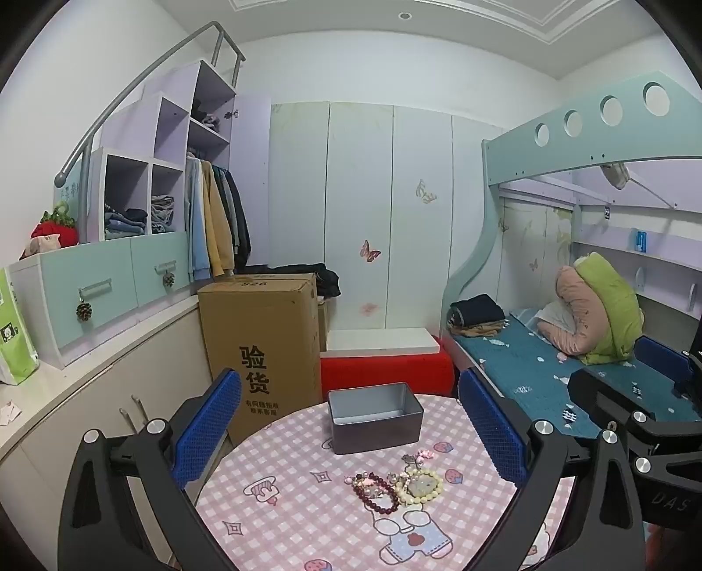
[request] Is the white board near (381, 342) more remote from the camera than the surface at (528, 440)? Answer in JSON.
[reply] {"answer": true}
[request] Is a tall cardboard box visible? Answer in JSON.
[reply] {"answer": true}
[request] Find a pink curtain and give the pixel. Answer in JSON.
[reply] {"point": null}
